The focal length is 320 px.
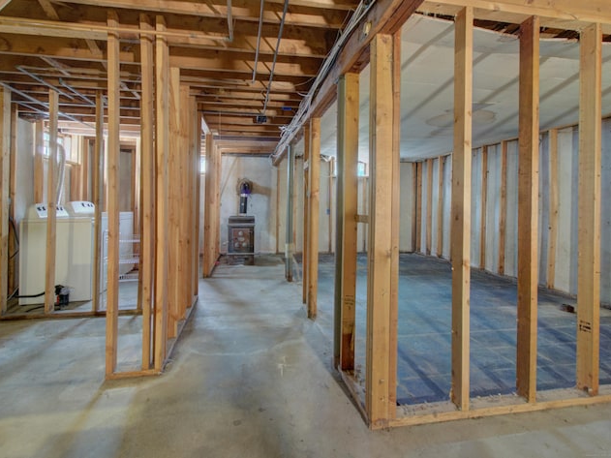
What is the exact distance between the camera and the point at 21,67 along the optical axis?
2.67 metres

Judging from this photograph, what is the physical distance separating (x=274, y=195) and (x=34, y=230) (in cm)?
484

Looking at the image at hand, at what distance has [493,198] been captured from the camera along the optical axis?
5.68 m

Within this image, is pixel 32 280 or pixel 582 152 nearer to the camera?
pixel 582 152

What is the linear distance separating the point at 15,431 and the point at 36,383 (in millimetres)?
519

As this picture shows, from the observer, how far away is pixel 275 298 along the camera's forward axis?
13.4ft

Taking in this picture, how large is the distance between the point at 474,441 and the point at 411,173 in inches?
286

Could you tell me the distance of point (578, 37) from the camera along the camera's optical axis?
2002 millimetres

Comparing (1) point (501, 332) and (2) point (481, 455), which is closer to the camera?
(2) point (481, 455)

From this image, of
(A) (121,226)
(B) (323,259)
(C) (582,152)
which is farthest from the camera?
(B) (323,259)

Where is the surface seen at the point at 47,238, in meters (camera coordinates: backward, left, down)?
(-3.29, 2.65, 0.10)

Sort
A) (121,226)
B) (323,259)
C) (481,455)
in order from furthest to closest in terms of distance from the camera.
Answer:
(323,259)
(121,226)
(481,455)

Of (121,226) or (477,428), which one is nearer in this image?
(477,428)

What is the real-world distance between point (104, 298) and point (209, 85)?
2.84 meters

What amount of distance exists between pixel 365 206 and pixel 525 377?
6450 mm

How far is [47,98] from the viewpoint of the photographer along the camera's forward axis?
138 inches

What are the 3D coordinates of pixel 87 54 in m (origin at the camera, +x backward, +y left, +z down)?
(-2.44, 1.66, -1.33)

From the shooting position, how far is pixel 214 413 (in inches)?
69.4

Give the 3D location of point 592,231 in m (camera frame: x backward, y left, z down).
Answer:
(-1.80, -1.63, 0.02)

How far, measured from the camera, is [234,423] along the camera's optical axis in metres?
1.68

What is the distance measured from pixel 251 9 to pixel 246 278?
397cm

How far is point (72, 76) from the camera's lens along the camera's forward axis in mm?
2862

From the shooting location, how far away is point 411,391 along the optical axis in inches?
78.0
